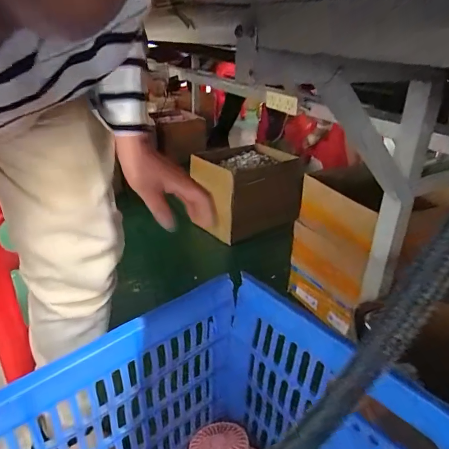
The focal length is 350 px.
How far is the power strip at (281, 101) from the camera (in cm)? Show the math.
Edges: (265, 98), (298, 107)
Physical size ≈ 10.7 cm
Size in pixels = sqrt((298 - 265)^2 + (107 - 98)^2) = 34 px
Depth = focal length * physical size / size in pixels = 350 * 10.7 / 34 = 110.1 cm
